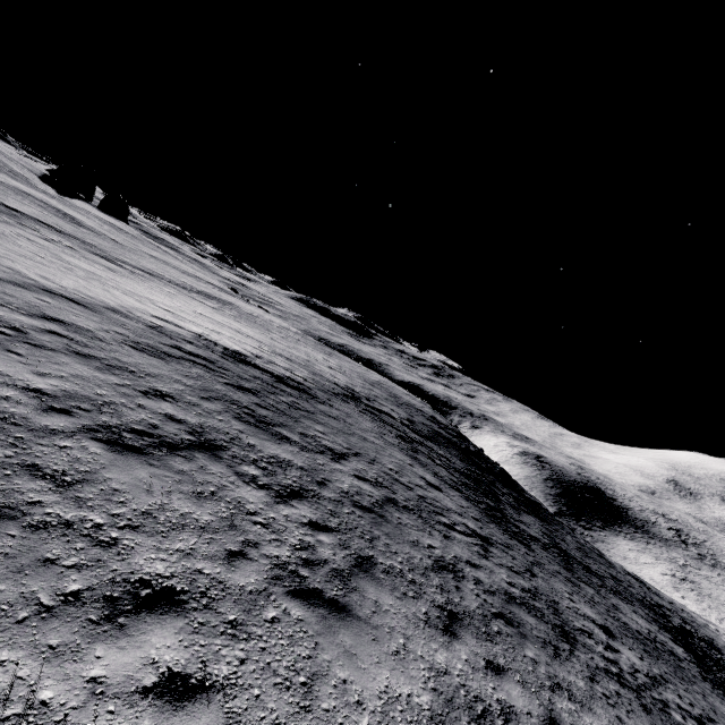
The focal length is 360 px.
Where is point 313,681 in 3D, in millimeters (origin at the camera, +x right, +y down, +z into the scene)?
(-588, 3804, 4324)

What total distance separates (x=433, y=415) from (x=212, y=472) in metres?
31.9

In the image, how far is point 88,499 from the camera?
197 inches

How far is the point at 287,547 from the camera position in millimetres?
6352

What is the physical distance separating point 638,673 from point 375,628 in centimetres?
1180

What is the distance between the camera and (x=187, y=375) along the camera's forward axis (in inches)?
445

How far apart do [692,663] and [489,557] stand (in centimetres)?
1760

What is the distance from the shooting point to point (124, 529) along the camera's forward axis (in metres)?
4.85

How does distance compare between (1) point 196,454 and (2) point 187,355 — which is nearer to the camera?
(1) point 196,454

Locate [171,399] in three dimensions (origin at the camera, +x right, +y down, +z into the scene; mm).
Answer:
(-4830, 932, 9172)

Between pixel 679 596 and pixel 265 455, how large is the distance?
259 ft

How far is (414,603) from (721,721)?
1583cm

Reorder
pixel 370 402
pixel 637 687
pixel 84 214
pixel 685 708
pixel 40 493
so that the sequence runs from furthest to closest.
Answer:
pixel 84 214, pixel 370 402, pixel 685 708, pixel 637 687, pixel 40 493

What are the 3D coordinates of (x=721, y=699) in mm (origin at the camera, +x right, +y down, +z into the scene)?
(16134, 15166, 16312)

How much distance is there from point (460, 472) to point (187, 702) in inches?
832

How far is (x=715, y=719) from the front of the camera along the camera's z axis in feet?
41.9

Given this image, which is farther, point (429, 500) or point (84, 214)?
point (84, 214)

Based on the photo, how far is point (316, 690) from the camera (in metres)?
4.25

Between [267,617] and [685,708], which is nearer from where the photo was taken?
[267,617]

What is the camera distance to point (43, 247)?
18172 mm

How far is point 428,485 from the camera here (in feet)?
51.8

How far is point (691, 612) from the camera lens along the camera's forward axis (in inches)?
1380

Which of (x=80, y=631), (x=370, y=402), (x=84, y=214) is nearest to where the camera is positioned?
(x=80, y=631)
